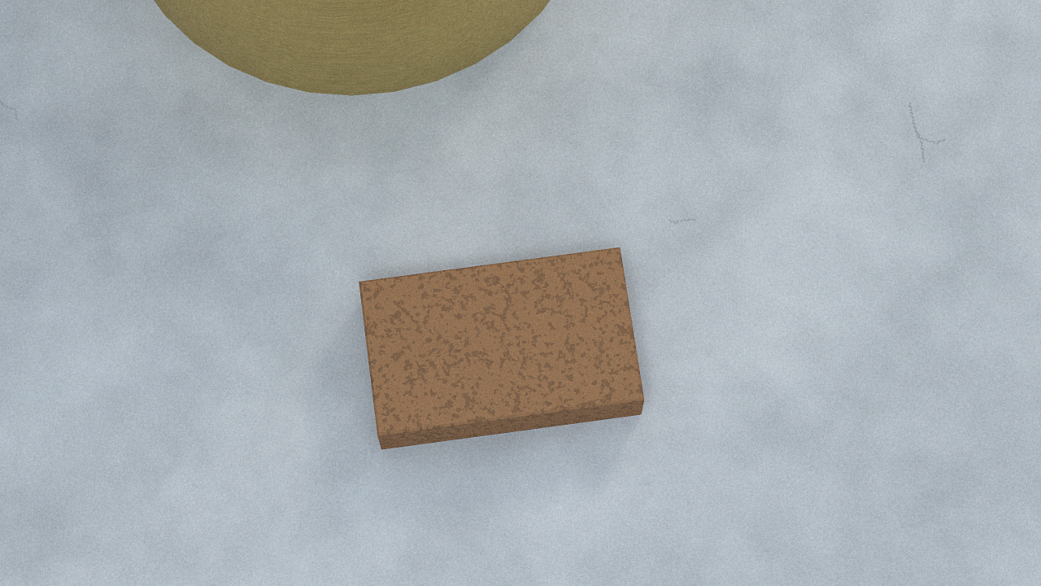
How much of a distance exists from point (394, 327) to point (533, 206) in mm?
79

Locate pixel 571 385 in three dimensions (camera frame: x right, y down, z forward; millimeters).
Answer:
(18, 34, 803)

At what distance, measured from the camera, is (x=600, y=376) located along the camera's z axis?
80.4 centimetres

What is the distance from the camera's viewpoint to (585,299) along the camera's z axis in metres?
0.812

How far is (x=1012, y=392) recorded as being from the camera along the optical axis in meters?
0.826

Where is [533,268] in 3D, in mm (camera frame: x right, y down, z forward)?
(5, -9, 816)

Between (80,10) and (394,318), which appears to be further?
(80,10)

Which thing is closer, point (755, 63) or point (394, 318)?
point (394, 318)

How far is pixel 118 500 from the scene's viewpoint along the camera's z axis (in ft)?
2.674

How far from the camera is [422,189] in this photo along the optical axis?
851mm

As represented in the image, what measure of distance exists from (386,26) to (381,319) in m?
0.107

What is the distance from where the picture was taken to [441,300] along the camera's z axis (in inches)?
31.98

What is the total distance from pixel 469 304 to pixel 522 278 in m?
0.022

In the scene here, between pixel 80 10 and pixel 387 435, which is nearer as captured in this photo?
pixel 387 435

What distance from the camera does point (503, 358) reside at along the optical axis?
0.806 metres

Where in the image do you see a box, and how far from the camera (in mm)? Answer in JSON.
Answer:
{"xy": [501, 348], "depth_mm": 807}

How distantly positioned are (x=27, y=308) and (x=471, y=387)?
175 mm

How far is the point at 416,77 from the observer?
2.803ft
